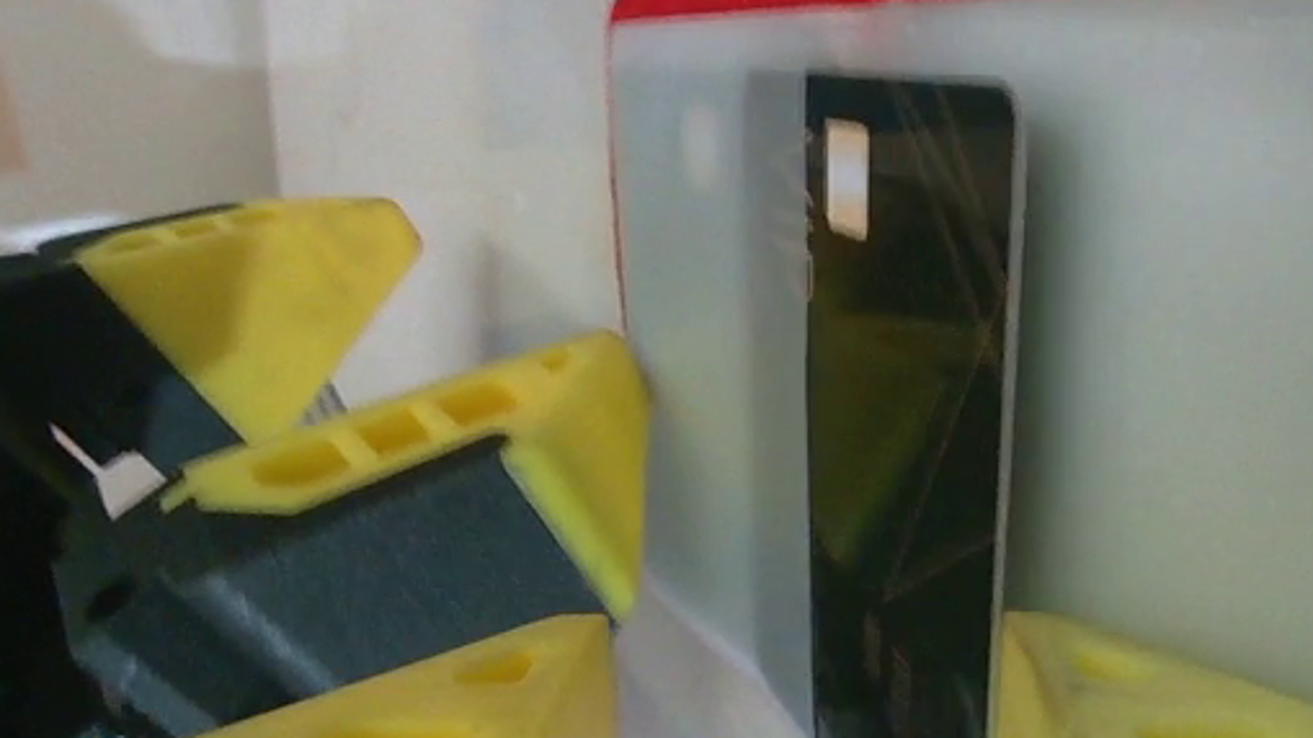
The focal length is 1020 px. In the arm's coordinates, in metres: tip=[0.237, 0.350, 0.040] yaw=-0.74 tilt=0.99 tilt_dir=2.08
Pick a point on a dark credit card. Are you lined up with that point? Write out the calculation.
Dark credit card: at (909, 458)
Where the gripper would land if lowered straight down: (988, 596)
Error right in the picture ≈ -0.014 m
Error up in the picture ≈ 0.012 m
Picture right, in the arm's axes = (cos(yaw), sin(yaw)) = (cos(-0.74), sin(-0.74)) = (0.738, -0.674)
Picture up, in the arm's axes = (-sin(yaw), cos(yaw)) = (0.674, 0.738)
Move = error right * picture right + error up * picture up = -0.014 * (0.738, -0.674) + 0.012 * (0.674, 0.738) = (-0.002, 0.018) m
New position = tip + move = (0.237, 0.350) + (-0.002, 0.018) = (0.235, 0.368) m
Distance to move = sqrt((-0.002)^2 + 0.018^2) = 0.018 m
Lined up (within 0.02 m)? 0.018 < 0.02, so yes
